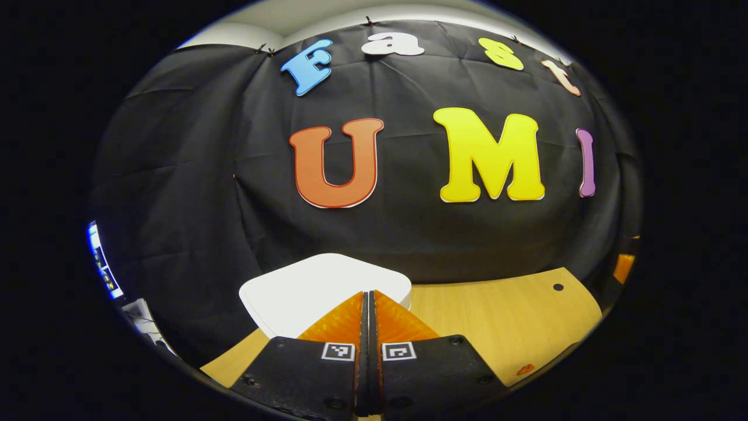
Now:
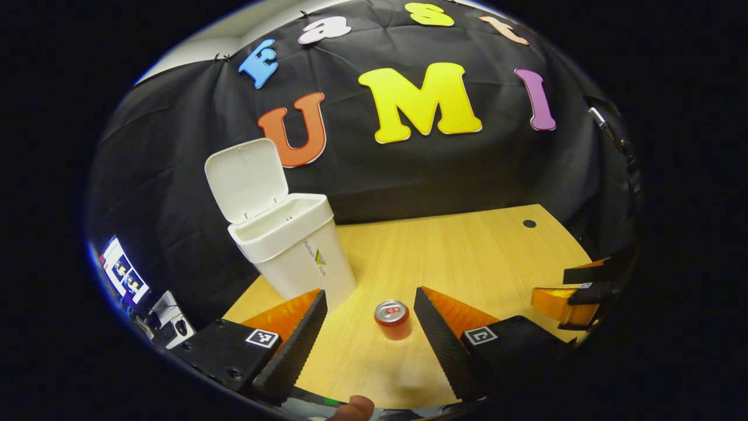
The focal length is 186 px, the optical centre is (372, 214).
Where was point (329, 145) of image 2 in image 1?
[378, 190]
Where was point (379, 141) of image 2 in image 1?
[444, 199]
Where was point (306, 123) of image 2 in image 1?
[354, 155]
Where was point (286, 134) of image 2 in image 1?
[323, 162]
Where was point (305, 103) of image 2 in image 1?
[357, 129]
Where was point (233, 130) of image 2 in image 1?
[256, 139]
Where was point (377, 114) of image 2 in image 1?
[449, 164]
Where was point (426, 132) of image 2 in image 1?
[496, 196]
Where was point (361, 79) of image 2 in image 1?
[436, 116]
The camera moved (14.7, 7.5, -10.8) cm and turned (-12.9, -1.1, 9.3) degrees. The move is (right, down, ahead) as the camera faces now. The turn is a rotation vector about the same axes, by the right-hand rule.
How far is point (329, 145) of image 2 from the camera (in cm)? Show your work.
Same point in image 1: (378, 190)
Lens distortion: too large to triangulate
Estimated depth ≈ 55.6 cm
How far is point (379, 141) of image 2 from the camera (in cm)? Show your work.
Same point in image 1: (444, 199)
Lens distortion: too large to triangulate
Estimated depth ≈ 52.2 cm
